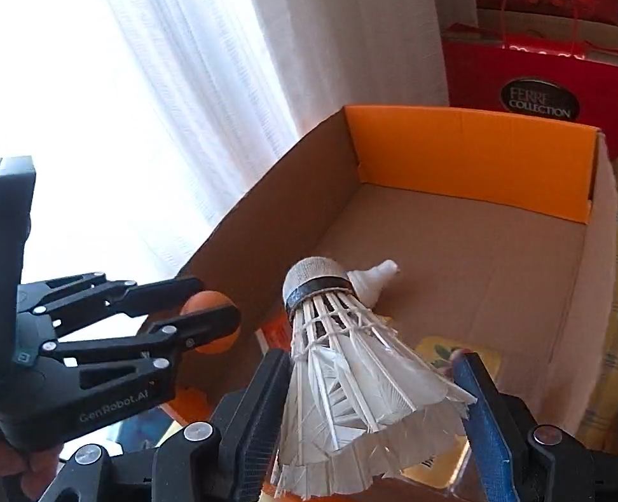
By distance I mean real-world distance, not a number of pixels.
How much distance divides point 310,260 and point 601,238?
0.183m

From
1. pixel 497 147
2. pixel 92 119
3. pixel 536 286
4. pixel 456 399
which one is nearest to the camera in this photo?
pixel 456 399

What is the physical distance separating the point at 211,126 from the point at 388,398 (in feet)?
1.086

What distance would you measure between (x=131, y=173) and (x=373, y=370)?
349 mm

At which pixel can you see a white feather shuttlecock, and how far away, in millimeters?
[357, 375], 94 millimeters

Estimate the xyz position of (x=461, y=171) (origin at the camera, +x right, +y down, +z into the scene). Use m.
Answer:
(0.134, -0.072, 0.323)

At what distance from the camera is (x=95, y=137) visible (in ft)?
1.074

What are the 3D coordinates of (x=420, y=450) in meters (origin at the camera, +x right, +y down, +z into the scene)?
(0.028, 0.054, 0.093)

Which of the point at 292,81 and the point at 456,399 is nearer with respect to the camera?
the point at 456,399

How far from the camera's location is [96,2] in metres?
0.246

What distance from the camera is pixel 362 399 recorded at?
87 millimetres

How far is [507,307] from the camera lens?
25.6 cm

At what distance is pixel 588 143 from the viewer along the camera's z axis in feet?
0.738

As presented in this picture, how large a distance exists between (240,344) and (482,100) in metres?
0.470

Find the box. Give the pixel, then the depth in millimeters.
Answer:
(472,159), 307 millimeters

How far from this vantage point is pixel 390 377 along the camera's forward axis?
9.1cm

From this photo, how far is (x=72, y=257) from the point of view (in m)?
0.382

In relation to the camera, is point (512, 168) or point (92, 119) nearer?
point (512, 168)

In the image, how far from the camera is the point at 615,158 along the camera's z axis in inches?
16.39
